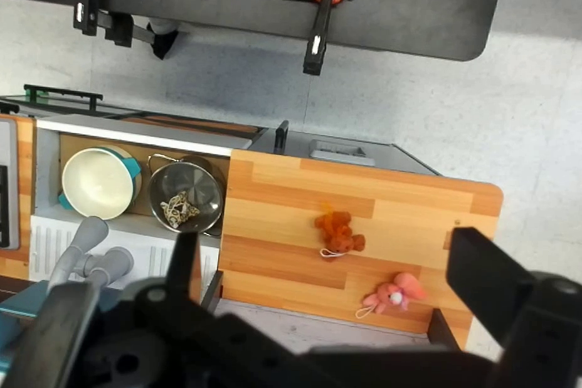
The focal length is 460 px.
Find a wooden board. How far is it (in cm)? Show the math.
Pixel: (408, 207)
Edge pixels: (338, 318), (369, 167)
Size in the image = sqrt((369 - 338)^2 + (318 - 167)^2) = 154 px
Real size: about 24.3 cm
Depth = focal length * real size / size in the image = 460 * 24.3 / 154 = 72.6 cm
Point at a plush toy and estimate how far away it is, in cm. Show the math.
Pixel: (341, 241)
Edge pixels: (332, 211), (345, 254)
Size in the image = sqrt((345 - 332)^2 + (254 - 211)^2) = 45 px
Real size: about 6.7 cm
Depth = focal length * real size / size in the image = 460 * 6.7 / 45 = 68.5 cm
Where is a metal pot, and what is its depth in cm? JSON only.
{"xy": [188, 174], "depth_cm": 81.7}
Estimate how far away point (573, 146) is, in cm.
114.1
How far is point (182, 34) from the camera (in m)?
1.252
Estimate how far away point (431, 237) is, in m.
0.672
